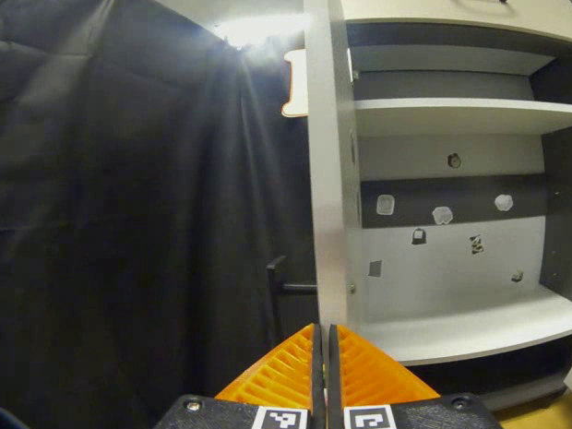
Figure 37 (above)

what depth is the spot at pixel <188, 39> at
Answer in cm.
Approximately 68.7 cm

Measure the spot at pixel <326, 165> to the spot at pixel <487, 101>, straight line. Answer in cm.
Approximately 35.8 cm

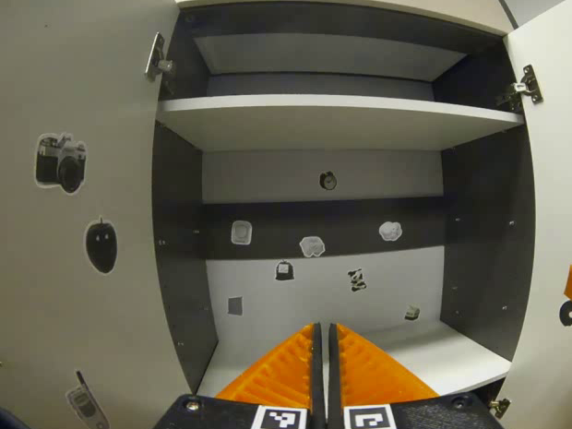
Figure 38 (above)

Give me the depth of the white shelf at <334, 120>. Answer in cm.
Approximately 34.8 cm

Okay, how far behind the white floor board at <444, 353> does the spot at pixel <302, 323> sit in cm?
Approximately 14.5 cm

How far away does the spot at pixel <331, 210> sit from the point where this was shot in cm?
Approximately 56.6 cm

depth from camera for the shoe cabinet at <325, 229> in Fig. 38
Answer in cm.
Approximately 56.7 cm

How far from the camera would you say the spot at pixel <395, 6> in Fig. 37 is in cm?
Approximately 31.9 cm

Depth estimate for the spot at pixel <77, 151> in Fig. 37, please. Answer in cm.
Approximately 43.3 cm

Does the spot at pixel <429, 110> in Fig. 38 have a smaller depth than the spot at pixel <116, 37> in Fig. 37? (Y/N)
Y

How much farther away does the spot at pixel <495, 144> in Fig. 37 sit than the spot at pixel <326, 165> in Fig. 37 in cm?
Approximately 40.7 cm

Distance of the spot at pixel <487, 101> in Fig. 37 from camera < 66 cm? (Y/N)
Y

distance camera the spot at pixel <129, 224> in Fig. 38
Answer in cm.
Approximately 23.7 cm

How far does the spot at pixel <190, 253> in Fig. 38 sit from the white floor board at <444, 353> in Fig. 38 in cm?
Approximately 48.7 cm

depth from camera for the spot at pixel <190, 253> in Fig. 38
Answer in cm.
Approximately 45.7 cm

